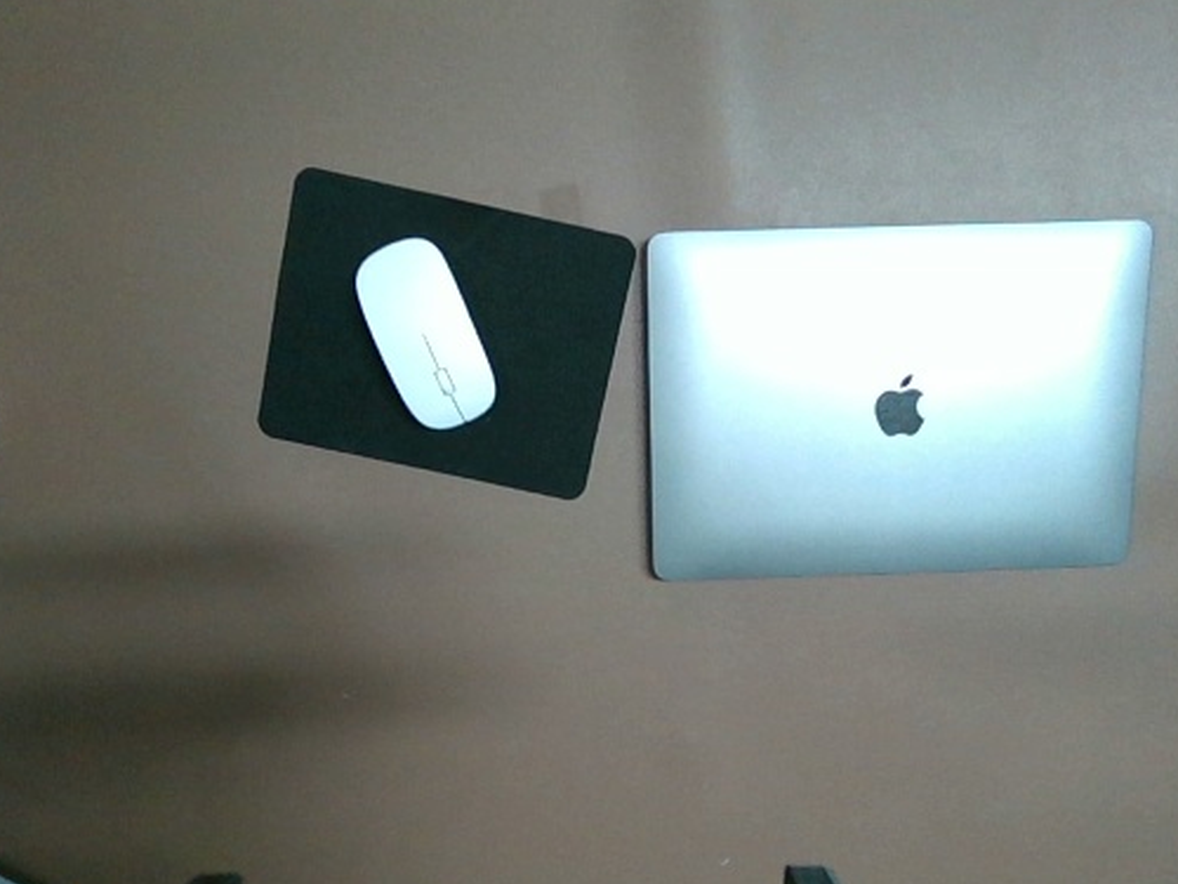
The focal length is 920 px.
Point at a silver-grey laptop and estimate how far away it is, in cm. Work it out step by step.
Pixel: (882, 399)
Endpoints: (651, 407), (1138, 393)
Size in pixels = sqrt((1138 - 651)^2 + (407 - 393)^2) = 487 px
True size: about 30.0 cm
Distance = focal length * true size / size in pixels = 920 * 30.0 / 487 = 56.7 cm
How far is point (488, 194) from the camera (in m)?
0.538
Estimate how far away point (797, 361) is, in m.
0.550
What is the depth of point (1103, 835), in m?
0.618
